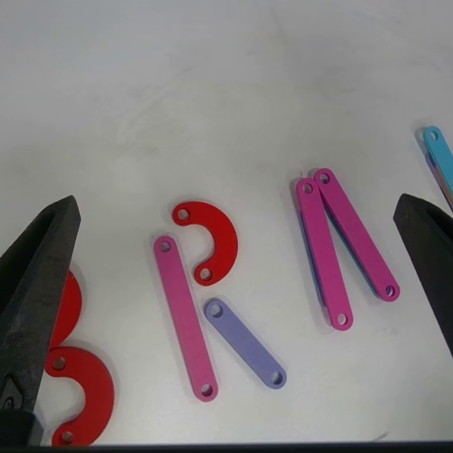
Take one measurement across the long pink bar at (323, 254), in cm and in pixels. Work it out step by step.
Real span: about 13.0 cm
Opposite edges: (303, 178), (343, 329)
Apparent span = sqrt((343 - 303)^2 + (329 - 178)^2) = 156 px
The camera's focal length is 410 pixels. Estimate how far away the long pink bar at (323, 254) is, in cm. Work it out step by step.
Distance = focal length * real span / apparent span = 410 * 13.0 / 156 = 34.2 cm
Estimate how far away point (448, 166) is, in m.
0.39
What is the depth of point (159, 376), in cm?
30.4
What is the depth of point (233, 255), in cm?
32.8
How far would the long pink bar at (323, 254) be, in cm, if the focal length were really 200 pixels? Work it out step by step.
Distance = focal length * real span / apparent span = 200 * 13.0 / 156 = 16.7 cm
